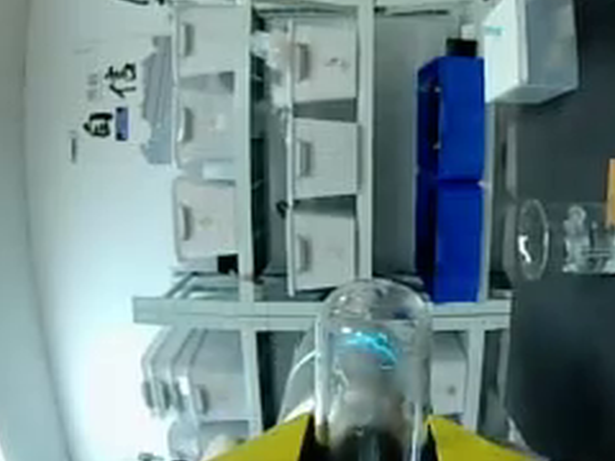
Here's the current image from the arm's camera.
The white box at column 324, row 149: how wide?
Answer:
21.9 cm
